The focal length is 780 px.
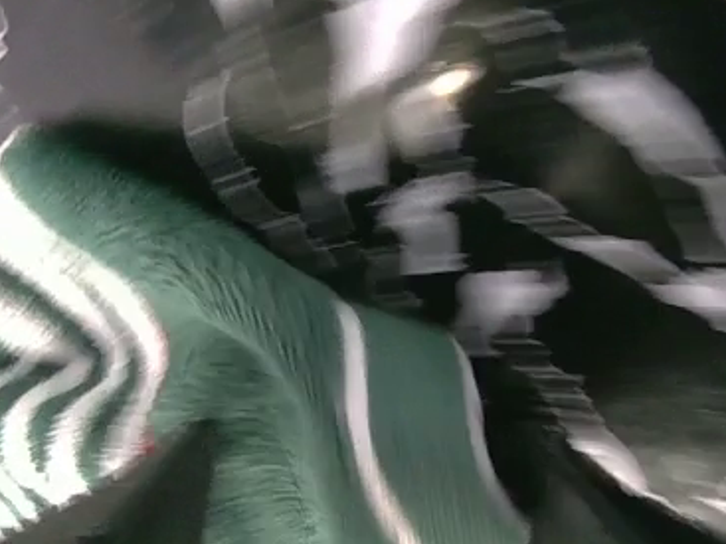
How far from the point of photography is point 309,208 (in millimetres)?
143

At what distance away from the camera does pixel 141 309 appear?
5.86 inches

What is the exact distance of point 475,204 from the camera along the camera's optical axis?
127mm

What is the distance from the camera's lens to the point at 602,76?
109 mm

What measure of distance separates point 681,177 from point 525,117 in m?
0.024

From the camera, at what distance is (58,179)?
0.153 metres

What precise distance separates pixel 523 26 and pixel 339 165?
0.039m

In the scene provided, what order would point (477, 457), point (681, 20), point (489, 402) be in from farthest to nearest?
point (489, 402) > point (477, 457) > point (681, 20)

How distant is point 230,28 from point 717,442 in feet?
0.351

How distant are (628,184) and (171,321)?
82mm

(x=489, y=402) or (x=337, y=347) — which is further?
(x=489, y=402)

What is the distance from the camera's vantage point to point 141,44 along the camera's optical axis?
0.142 metres

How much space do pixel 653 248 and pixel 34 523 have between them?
94 mm

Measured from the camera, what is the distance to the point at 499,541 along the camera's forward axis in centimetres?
11.9

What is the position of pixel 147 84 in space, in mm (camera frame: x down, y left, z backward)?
(-34, 40, -145)

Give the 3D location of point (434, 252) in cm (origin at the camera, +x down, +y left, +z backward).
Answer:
(-0.3, -1.2, -13.5)

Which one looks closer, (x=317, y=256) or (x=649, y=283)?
(x=649, y=283)

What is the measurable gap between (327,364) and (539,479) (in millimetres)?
37

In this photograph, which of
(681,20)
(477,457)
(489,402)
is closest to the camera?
(681,20)

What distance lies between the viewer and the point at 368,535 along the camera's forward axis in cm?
11.6

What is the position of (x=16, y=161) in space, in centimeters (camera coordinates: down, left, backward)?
(-2.2, 6.8, -15.5)

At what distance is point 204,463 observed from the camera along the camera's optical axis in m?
0.130
